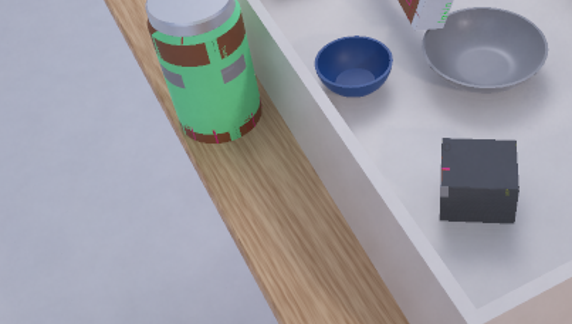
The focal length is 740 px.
Compute the depth of the bowl at pixel column 354, row 66 in camera coordinates. Give it in m. Use a full sentence.
The range from the camera to the bowl at pixel column 354, row 66 is 0.786 metres.
What's the range from the camera to the jar at pixel column 205, row 57? Give it in m. Use a full sentence.
The jar at pixel column 205, row 57 is at a depth of 0.659 metres.
Please estimate how far the spot at column 203, row 122 lies from the bowl at pixel column 354, row 66. Give it in m. Use a full sentence.
The vector from the spot at column 203, row 122 to the bowl at pixel column 354, row 66 has a length of 0.177 metres.
Which object has the greater depth, the spot at column 263, row 300 or the spot at column 374, row 205? Use a full sentence.
Of the spot at column 263, row 300 and the spot at column 374, row 205, the camera is farther from the spot at column 263, row 300.
Of the spot at column 416, row 97 and the spot at column 521, row 263, which has the smaller depth? Use a full sentence.
Comparing how far the spot at column 416, row 97 and the spot at column 521, row 263 are from the camera, the nearer is the spot at column 521, row 263.
